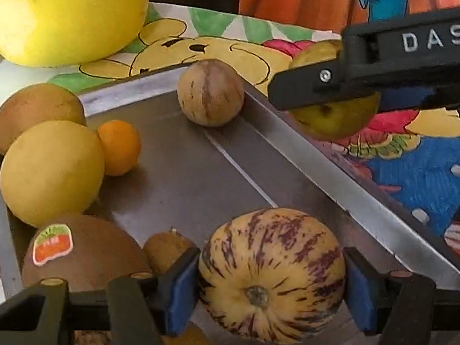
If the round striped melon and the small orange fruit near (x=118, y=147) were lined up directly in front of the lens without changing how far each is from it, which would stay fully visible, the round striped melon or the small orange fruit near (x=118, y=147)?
the round striped melon
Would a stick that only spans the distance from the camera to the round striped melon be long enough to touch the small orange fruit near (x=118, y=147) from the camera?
no
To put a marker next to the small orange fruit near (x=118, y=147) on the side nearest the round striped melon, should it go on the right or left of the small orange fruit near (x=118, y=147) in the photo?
right
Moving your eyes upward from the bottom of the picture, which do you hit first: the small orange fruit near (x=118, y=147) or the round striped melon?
the round striped melon
